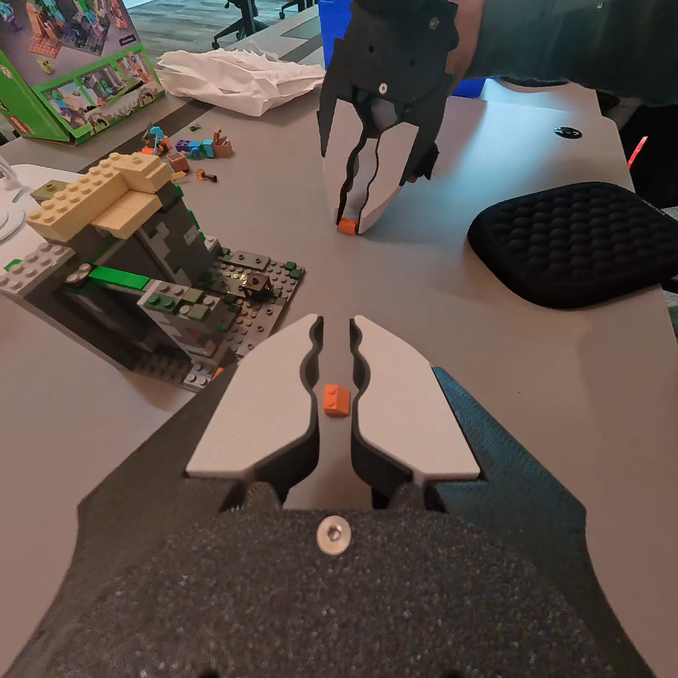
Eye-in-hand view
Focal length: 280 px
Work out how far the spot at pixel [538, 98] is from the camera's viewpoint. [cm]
It's roughly 45.8 cm from the lens.

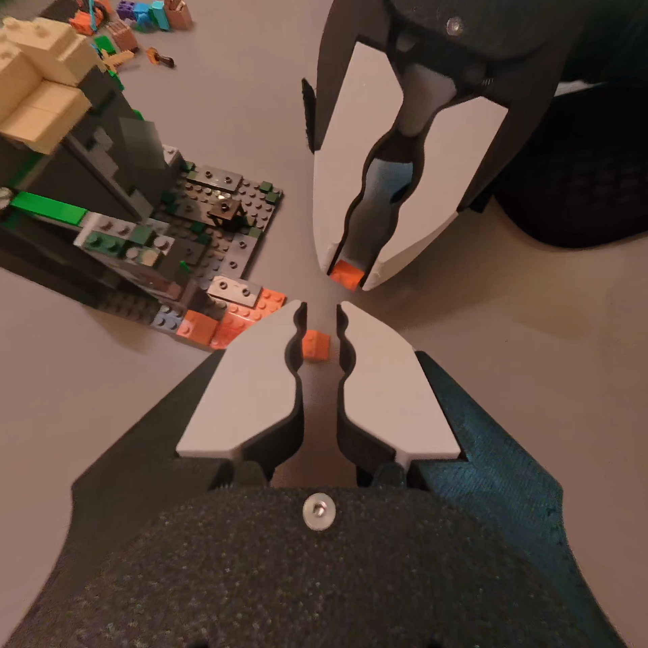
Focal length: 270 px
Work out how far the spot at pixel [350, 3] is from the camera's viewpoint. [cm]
It's roughly 10.5 cm from the lens.

